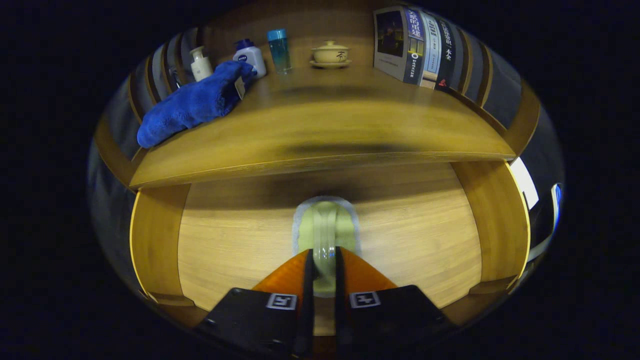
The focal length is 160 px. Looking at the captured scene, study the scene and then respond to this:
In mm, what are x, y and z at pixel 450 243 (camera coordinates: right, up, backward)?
(178, -91, -164)

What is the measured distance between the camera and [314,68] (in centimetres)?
26.7

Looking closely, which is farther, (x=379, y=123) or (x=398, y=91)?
(x=398, y=91)

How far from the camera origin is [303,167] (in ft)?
0.361

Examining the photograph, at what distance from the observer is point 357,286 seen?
7.6 cm

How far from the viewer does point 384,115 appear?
5.21 inches

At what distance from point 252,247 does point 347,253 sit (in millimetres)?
128

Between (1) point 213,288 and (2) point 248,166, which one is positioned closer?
(2) point 248,166

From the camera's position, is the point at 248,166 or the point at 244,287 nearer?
the point at 248,166

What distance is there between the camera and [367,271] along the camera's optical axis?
9.3 cm

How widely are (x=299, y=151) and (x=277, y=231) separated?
131 mm

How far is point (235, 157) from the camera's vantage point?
0.373 feet

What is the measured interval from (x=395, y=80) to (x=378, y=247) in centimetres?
30.7

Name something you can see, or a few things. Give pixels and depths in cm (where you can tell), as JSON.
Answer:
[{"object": "blue tumbler", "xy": [278, 49]}, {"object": "lidded cup", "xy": [330, 53]}, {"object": "rolled blue towel", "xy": [195, 102]}, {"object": "white bottle", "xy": [249, 55]}, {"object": "countertop", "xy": [320, 135], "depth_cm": 11.9}, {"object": "pump bottle", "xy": [200, 64]}]

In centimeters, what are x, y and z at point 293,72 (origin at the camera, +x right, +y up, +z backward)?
(-6.3, 27.9, -26.1)

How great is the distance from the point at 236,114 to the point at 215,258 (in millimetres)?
223

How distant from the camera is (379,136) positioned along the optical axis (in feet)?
0.376

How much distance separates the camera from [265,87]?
8.21 inches
